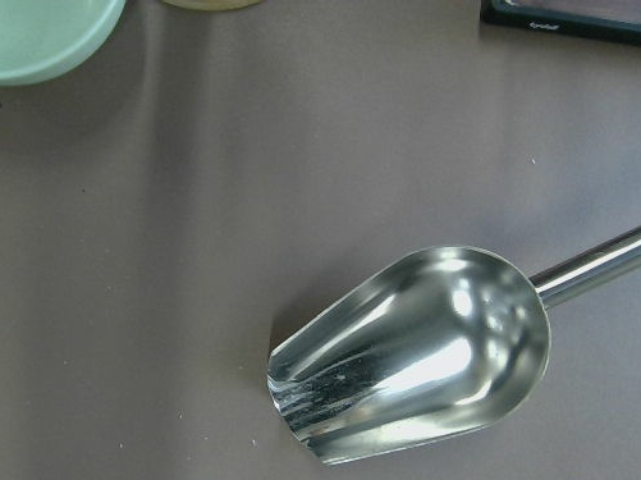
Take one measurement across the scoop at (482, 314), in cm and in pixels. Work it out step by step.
Physical size ≈ 8.9 cm
Edges: (465, 248), (508, 412)
Size in pixels = √((508 - 465)² + (412 - 248)²) = 170 px
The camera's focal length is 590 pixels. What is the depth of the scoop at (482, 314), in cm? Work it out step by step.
Distance from the camera = focal length × physical size / size in pixels = 590 × 8.9 / 170 = 30.9 cm
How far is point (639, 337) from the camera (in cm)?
34.1
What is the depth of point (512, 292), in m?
0.30
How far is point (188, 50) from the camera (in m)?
0.33
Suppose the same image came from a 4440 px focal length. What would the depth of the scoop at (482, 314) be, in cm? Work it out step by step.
Distance from the camera = focal length × physical size / size in pixels = 4440 × 8.9 / 170 = 232.4 cm
